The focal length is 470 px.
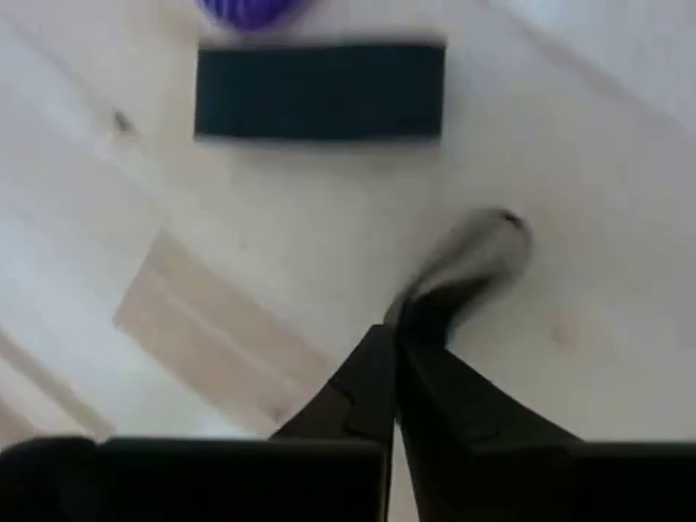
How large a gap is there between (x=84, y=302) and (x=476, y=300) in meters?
0.12

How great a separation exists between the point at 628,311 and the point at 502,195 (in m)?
0.04

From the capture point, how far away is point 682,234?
0.10 meters

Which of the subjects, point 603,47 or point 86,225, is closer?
point 603,47

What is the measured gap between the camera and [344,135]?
0.10 m

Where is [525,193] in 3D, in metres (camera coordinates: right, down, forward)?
(0.041, -0.015, 0.108)

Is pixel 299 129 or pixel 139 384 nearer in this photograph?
pixel 299 129

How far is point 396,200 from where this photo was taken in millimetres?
116

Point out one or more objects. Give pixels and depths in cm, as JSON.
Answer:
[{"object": "black clip", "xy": [434, 313], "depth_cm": 12.0}]

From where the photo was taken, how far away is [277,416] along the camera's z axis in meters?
0.14

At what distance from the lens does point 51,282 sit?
0.15m

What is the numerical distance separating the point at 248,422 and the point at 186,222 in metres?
0.06

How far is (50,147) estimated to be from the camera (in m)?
0.14

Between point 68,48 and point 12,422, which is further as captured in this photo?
point 12,422

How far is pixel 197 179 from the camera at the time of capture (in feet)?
0.42

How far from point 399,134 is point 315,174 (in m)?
0.03

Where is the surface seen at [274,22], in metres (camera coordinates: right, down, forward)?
(-0.017, -0.055, 0.108)

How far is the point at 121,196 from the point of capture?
0.14 m
